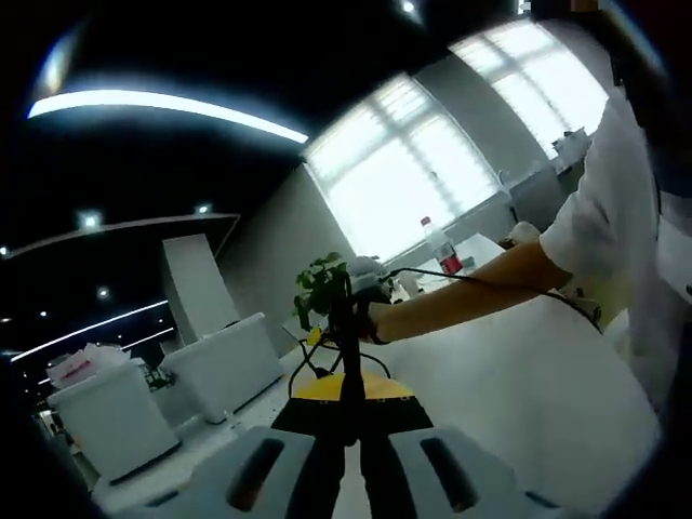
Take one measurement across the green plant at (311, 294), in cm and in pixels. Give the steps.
Physical span ≈ 29.8 cm
Edges: (300, 320), (331, 252)
Span in the image = sqrt((331 - 300)^2 + (320 - 252)^2) = 75 px
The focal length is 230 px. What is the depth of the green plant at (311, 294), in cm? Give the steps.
Depth = focal length * physical span / span in the image = 230 * 29.8 / 75 = 91.4 cm
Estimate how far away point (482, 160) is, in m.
1.891
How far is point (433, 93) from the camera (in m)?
1.909
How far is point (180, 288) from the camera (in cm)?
224.1
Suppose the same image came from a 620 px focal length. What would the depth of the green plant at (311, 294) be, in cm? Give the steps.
Depth = focal length * physical span / span in the image = 620 * 29.8 / 75 = 246.3 cm
